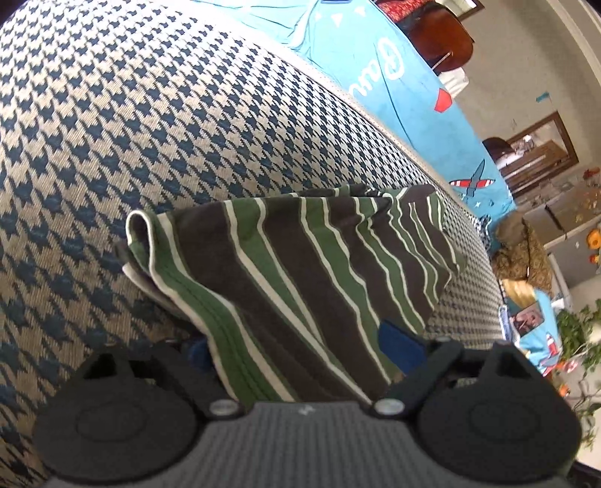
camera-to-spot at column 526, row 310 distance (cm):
95.0
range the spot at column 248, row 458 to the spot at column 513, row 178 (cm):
441.9
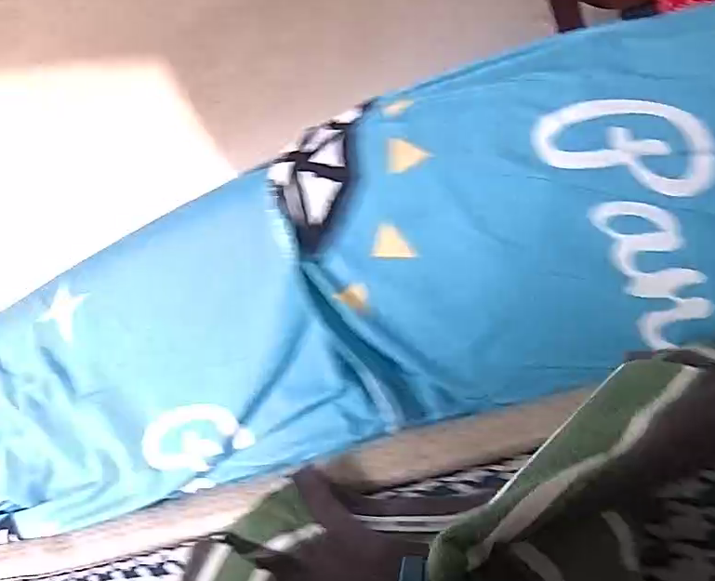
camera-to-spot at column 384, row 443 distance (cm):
35.0
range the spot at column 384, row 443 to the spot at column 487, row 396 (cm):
5.9
